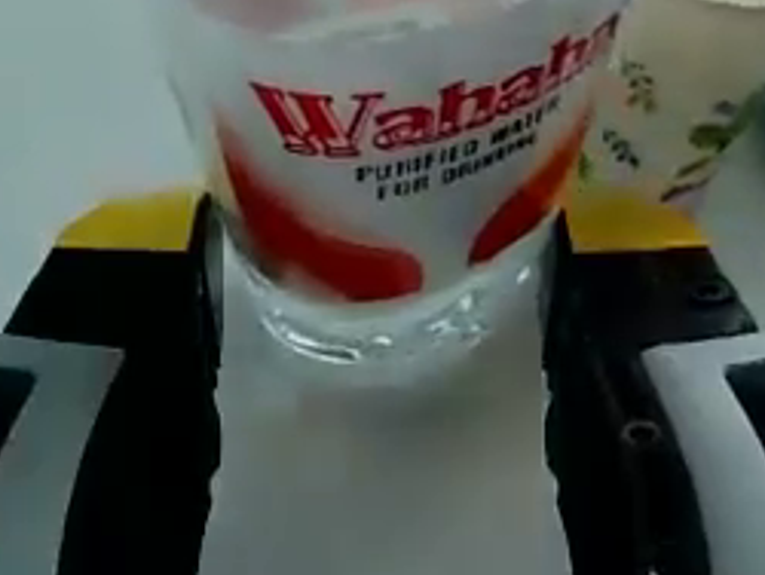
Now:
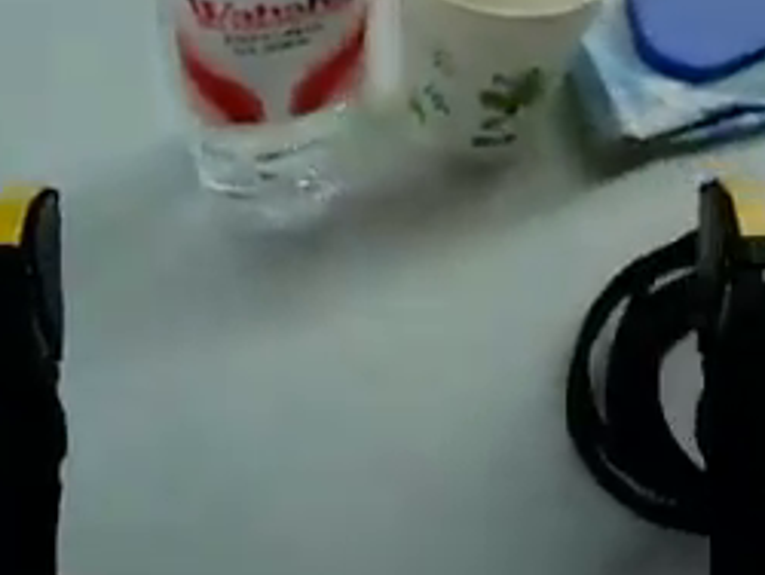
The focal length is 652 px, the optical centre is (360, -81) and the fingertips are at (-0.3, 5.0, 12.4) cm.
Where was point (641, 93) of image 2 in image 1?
out of view
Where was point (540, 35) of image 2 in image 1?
out of view
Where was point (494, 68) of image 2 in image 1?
[717, 92]
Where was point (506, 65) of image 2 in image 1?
[734, 85]
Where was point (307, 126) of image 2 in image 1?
[485, 274]
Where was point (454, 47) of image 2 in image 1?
[660, 69]
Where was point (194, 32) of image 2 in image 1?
[285, 163]
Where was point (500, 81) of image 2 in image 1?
[723, 108]
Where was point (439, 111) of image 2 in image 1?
[621, 164]
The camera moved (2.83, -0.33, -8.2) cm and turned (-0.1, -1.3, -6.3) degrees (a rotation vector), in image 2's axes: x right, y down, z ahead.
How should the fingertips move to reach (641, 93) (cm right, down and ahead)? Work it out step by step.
Match in image 1: out of view, so can't triangulate
Depth ≈ 23.6 cm
Right of the camera ≈ 11.2 cm
Down from the camera ≈ 6.9 cm
From the fingertips = (right, down, depth) - fingertips = (11.2, 6.9, 23.6) - (-0.3, 5.0, 12.4) = (11.5, 1.9, 11.2) cm
Between the fingers? no
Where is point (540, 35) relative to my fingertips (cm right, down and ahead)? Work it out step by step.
Match in image 1: out of view, so can't triangulate
Depth ≈ 17.7 cm
Right of the camera ≈ 5.1 cm
Down from the camera ≈ 3.3 cm
From the fingertips = (right, down, depth) - fingertips = (5.1, 3.3, 17.7) - (-0.3, 5.0, 12.4) = (5.4, -1.7, 5.3) cm
Between the fingers? no
